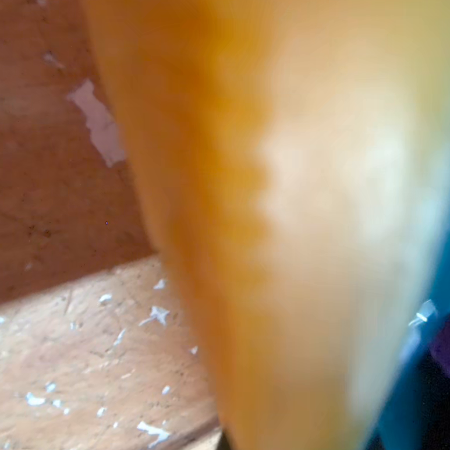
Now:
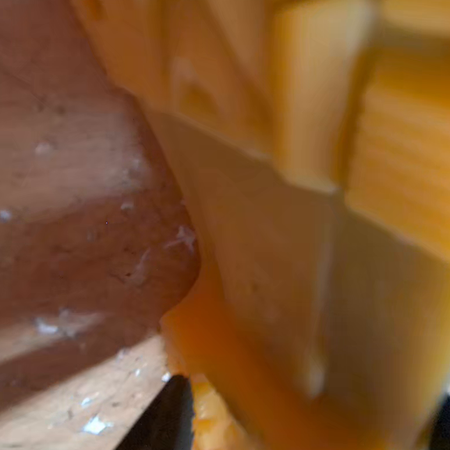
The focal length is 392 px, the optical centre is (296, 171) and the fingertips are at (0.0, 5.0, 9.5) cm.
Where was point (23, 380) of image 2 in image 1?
[14, 443]
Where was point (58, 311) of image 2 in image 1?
[45, 387]
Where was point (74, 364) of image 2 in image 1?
[58, 425]
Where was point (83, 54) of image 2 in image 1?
[67, 187]
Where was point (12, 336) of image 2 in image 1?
[5, 410]
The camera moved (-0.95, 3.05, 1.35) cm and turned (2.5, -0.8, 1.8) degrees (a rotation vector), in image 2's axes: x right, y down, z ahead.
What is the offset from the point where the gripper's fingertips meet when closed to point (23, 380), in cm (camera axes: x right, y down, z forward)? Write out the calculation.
Match in image 1: (14, 443)
Lens distortion: small
Corrected for the turn = (14, 443) rotated by (-2.5, 0.8, -1.8) degrees = (22, 475)
Parallax in y = 475 - 380 = 95 px
Pixels from centre = 475 - 171 = 304 px
Depth = (focal length × move down - pixels from centre × move ahead) / parallax = (392 × 3.05 - 304 × 1.35) / 95 = (1195.6 - 410.4) / 95 = 785.2 / 95 = 8.3 cm
Right of the camera ≈ -5.8 cm
Down from the camera ≈ 4.2 cm
From the fingertips = (right, down, depth) - fingertips = (-5.8, 4.2, 8.3) - (0.0, 5.0, 9.5) = (-5.8, -0.8, -1.2) cm
Would the fingertips close on that exact spot? no
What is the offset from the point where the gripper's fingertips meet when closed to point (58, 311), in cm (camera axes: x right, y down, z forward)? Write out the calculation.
Match in image 1: (45, 387)
Lens distortion: small
Corrected for the turn = (45, 387) rotated by (-2.5, 0.8, -1.8) degrees = (54, 416)
Parallax in y = 416 - 311 = 105 px
Pixels from centre = 416 - 171 = 245 px
Depth = (focal length × move down - pixels from centre × move ahead) / parallax = (392 × 3.05 - 245 × 1.35) / 105 = (1195.6 - 330.75) / 105 = 864.85 / 105 = 8.2 cm
Right of the camera ≈ -5.1 cm
Down from the camera ≈ 2.8 cm
From the fingertips = (right, down, depth) - fingertips = (-5.1, 2.8, 8.2) - (0.0, 5.0, 9.5) = (-5.1, -2.2, -1.3) cm
Would the fingertips close on that exact spot? no
